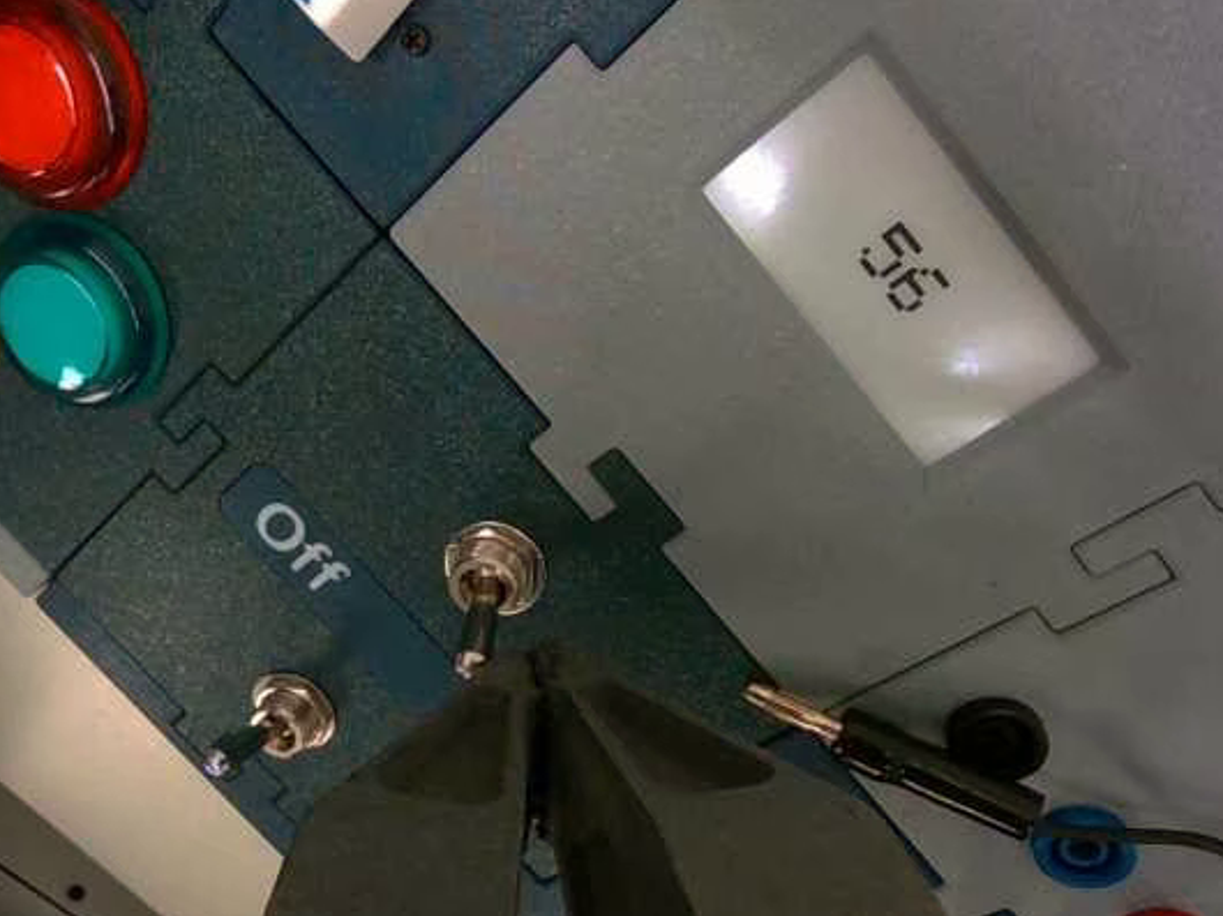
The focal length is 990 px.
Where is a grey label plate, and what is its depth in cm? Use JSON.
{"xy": [901, 259], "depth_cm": 13.3}
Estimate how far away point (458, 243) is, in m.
0.148
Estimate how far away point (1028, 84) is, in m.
0.120
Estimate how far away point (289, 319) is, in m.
0.161
